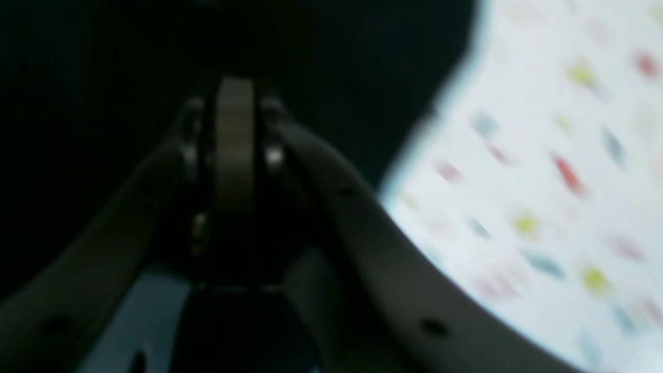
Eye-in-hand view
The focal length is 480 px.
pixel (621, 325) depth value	23.0 cm
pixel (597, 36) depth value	22.5 cm
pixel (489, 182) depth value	22.6 cm
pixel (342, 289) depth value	7.4 cm
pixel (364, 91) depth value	22.2 cm
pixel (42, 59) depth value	21.4 cm
